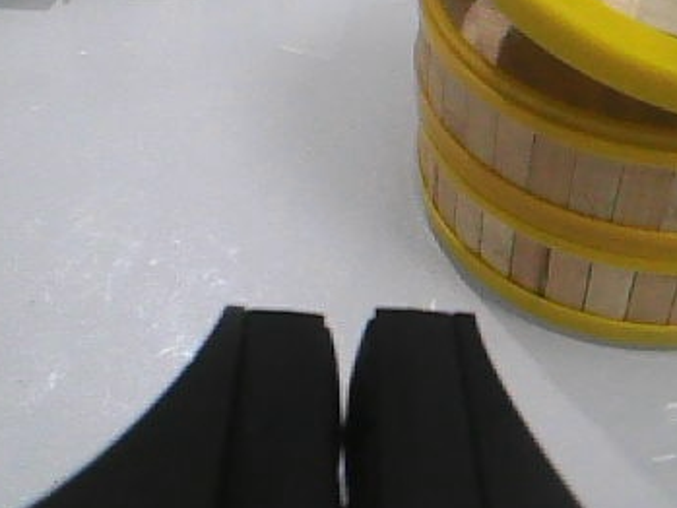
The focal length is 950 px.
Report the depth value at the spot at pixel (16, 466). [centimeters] roughly 41.6 cm
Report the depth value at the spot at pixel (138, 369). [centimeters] roughly 44.0 cm
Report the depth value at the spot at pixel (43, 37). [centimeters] roughly 59.5 cm
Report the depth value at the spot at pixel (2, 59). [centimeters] roughly 58.5 cm
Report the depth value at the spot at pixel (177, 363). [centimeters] roughly 44.1 cm
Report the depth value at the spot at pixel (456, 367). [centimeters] roughly 10.4 cm
